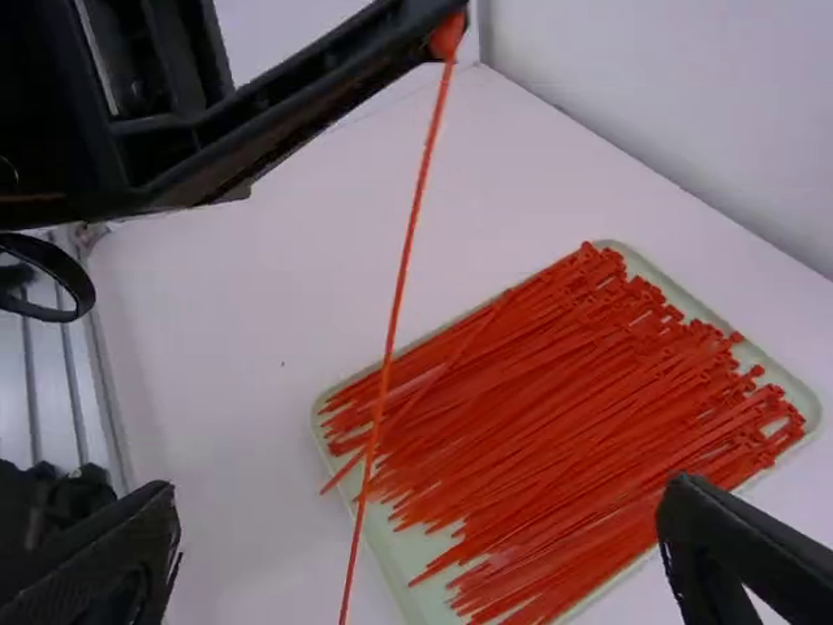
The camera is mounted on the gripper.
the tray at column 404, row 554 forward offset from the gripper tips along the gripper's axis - 207mm
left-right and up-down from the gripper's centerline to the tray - 13mm to the left, 266mm down
